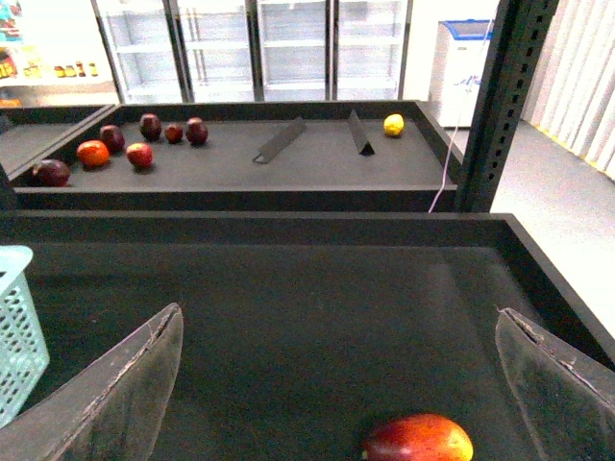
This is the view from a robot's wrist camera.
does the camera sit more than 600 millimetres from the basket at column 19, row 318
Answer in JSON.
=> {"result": false}
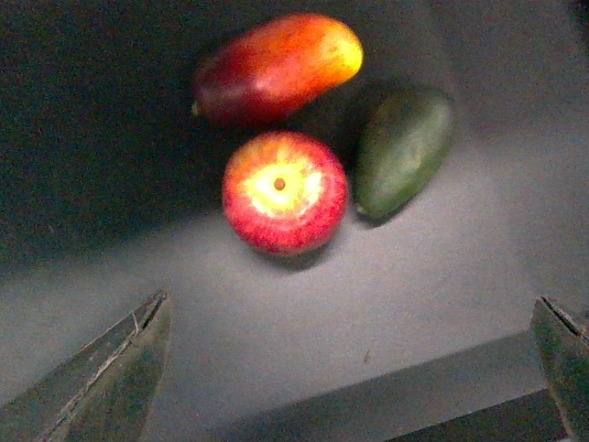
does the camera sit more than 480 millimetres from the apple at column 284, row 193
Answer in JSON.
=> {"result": false}
